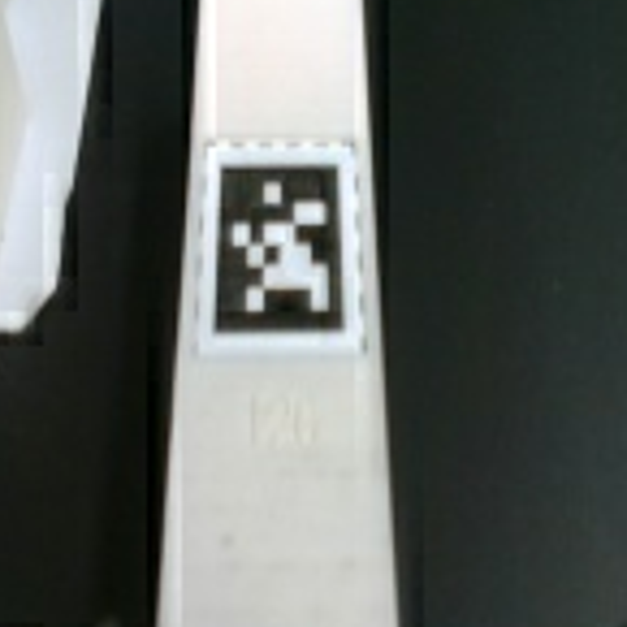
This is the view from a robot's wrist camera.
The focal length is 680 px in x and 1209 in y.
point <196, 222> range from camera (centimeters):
11.1
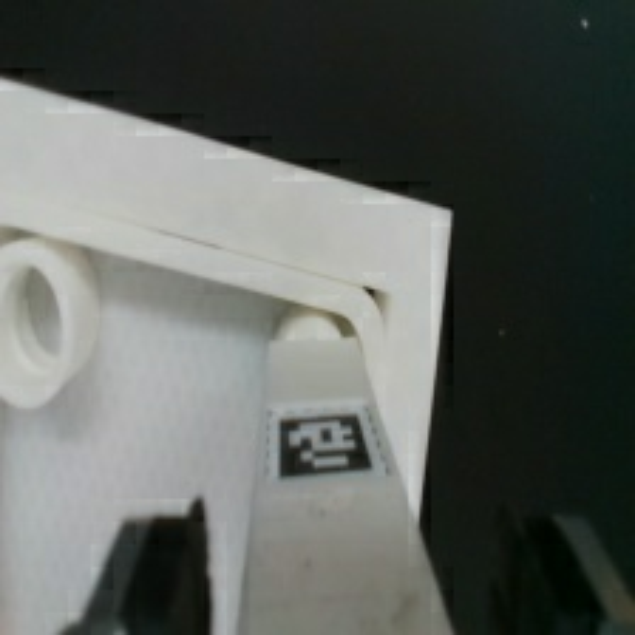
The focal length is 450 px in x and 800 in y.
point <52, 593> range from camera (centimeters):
19.1
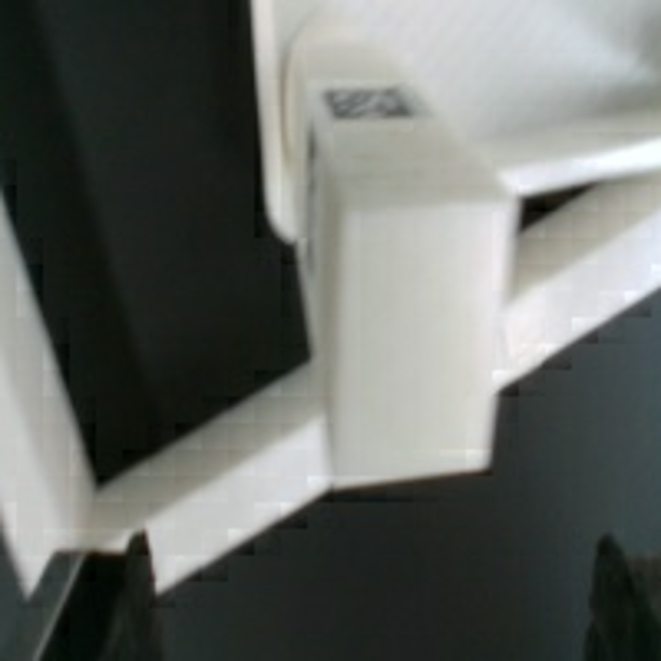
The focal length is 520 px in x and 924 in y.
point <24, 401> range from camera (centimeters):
20.9
